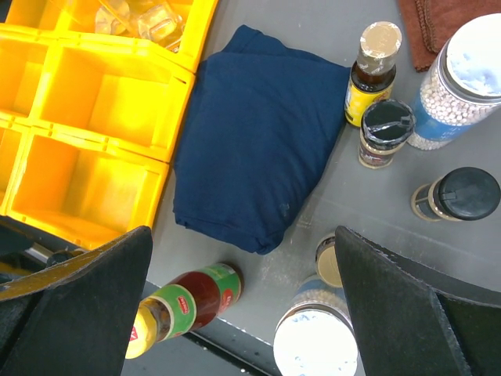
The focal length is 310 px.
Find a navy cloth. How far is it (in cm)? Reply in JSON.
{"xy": [264, 117], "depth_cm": 35.3}
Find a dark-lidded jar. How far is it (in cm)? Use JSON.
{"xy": [466, 195], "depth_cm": 23.0}
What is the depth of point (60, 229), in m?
0.366
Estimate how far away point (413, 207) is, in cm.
33.0
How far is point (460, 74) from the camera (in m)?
0.201
